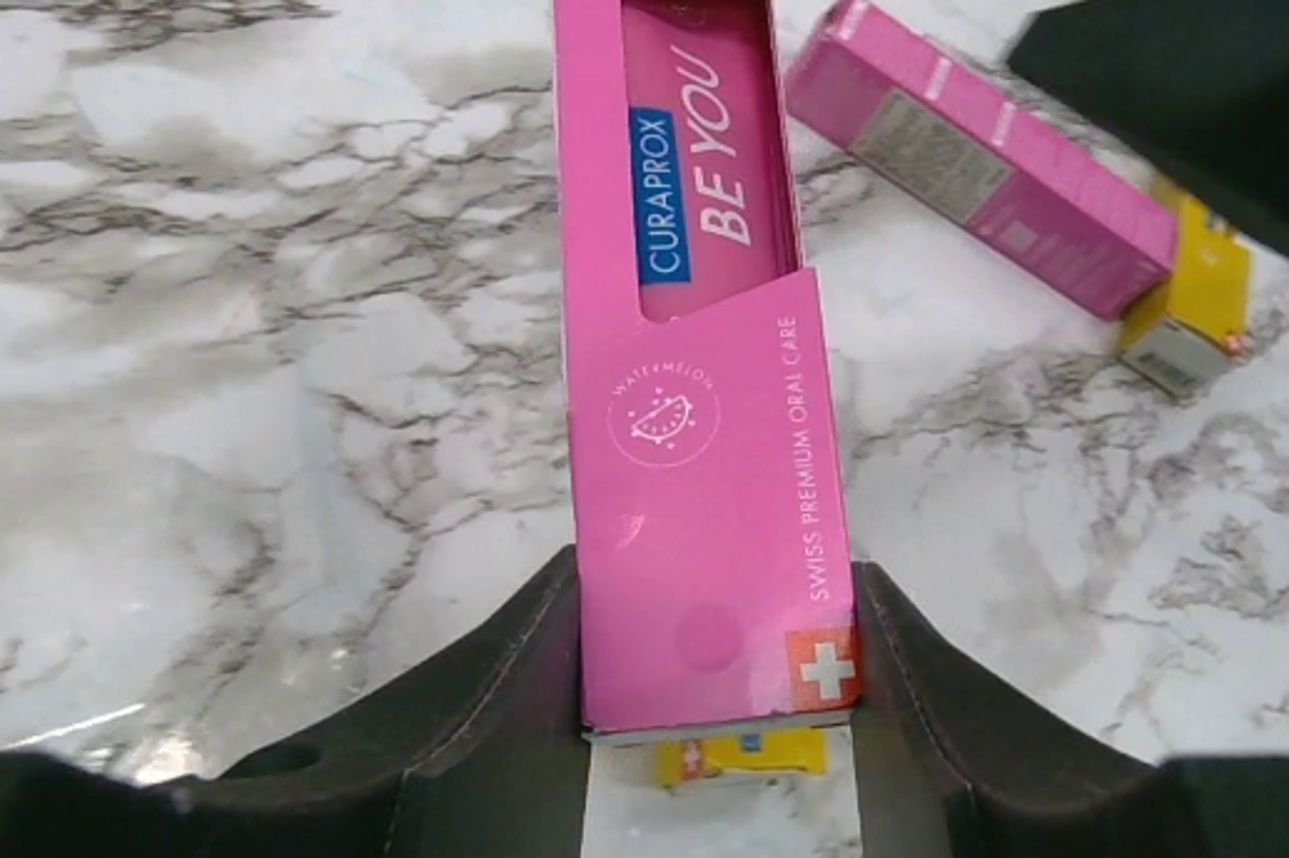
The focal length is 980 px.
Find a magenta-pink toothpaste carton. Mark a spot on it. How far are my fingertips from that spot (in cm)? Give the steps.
Where the fingertips would meet: at (735, 589), depth ≈ 14.9 cm
Magenta-pink toothpaste carton: at (694, 330), depth ≈ 13.7 cm
Ahead = object depth - fingertip depth = 13.7 - 14.9 = -1.2 cm
Right of the fingertips ≈ -0.5 cm
Down from the fingertips ≈ -3.8 cm
Total distance = √(ahead² + right² + down²) = √((-1.2)² + (-0.5)² + (-3.8)²) = 4.0 cm
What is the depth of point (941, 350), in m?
0.357
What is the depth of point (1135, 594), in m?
0.352
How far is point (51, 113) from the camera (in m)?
0.257
